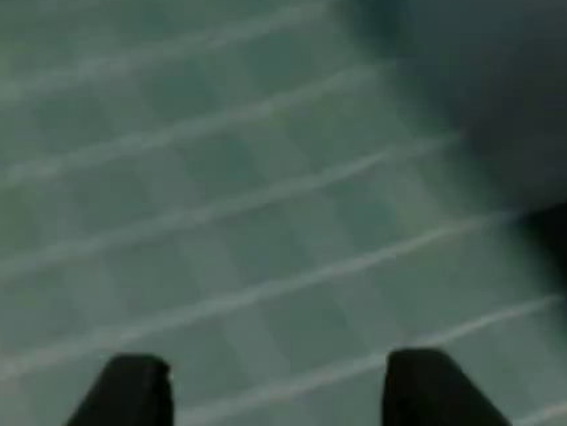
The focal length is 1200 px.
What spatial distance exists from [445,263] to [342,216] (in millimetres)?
43

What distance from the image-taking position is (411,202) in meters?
0.47

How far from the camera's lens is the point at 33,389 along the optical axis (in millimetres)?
423

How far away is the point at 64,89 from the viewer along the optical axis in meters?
0.47

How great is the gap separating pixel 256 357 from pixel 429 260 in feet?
0.26

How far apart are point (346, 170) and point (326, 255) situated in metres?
0.04

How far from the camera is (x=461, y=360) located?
0.45m

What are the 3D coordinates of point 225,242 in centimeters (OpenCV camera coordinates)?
(-2.2, 1.1, 45.6)

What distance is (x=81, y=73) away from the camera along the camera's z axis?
1.563 feet

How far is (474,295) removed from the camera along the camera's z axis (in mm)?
462

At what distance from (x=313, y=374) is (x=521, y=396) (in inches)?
3.00

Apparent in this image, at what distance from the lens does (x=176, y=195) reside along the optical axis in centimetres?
46.1

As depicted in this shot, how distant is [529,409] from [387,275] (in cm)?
7.0

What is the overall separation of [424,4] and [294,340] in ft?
1.02

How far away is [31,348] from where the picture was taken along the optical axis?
42.8 centimetres

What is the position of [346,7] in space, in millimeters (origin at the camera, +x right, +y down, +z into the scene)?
(27, -88, 511)

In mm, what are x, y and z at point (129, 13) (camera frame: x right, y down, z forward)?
(-64, -83, 492)

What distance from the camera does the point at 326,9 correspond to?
509 millimetres
